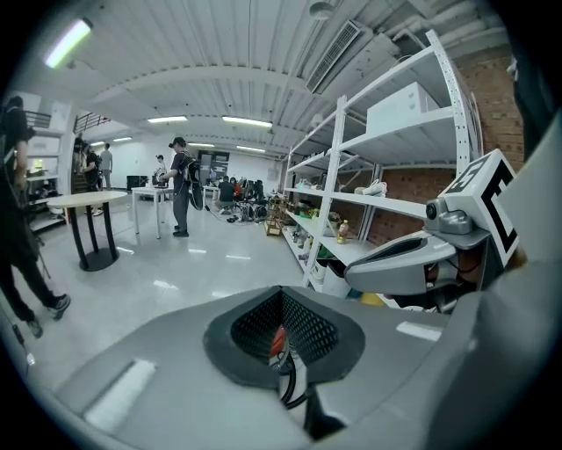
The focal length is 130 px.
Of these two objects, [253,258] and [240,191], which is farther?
[240,191]

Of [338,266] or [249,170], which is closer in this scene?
[338,266]

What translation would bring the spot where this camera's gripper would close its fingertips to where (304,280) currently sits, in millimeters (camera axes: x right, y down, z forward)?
(245, 582, 1265)

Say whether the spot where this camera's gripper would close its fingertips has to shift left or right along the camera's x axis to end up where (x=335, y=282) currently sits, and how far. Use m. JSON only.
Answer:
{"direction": "right", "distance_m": 0.388}

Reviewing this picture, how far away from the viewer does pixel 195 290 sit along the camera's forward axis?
99.3cm

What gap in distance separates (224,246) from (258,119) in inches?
136.96

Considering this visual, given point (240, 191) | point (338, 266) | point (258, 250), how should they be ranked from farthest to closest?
point (240, 191) > point (258, 250) > point (338, 266)

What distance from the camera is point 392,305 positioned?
1.411 ft

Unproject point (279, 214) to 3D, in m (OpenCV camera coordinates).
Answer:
(-0.034, -0.183, 2.974)

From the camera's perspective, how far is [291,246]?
2.01 m

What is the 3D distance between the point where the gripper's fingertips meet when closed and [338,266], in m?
1.08

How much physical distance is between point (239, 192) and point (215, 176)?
0.99 meters

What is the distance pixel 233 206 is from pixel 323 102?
3570mm

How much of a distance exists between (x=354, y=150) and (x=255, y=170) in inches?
184.14

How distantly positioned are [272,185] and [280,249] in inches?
146.62

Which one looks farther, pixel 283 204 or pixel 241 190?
pixel 241 190

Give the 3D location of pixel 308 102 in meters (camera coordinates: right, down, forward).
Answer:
(0.563, -2.475, 2.135)

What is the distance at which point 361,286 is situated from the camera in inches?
4.17

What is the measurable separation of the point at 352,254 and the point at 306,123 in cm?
362.5

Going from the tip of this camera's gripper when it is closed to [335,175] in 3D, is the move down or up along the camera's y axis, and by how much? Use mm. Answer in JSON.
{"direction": "up", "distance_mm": 471}

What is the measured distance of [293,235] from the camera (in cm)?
219.4

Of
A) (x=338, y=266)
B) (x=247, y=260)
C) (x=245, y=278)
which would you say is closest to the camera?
(x=338, y=266)

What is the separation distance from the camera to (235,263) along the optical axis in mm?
1563

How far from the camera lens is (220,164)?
4.82m

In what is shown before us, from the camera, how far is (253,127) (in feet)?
11.90

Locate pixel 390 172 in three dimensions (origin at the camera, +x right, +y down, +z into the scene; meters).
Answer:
(1.113, -0.514, 1.082)

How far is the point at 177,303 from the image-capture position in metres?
0.80
